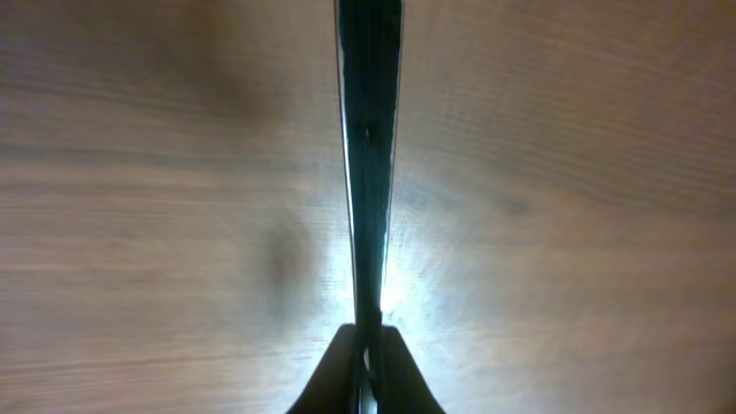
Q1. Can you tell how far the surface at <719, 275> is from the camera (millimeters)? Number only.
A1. 248

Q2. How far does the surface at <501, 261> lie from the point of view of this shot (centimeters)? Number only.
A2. 18.5

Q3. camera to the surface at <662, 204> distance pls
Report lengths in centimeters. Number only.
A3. 20.2

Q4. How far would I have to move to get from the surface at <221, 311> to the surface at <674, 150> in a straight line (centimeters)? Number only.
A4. 23.0

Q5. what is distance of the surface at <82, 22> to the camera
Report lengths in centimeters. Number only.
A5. 10.2

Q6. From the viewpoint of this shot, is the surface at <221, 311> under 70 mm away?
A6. No.

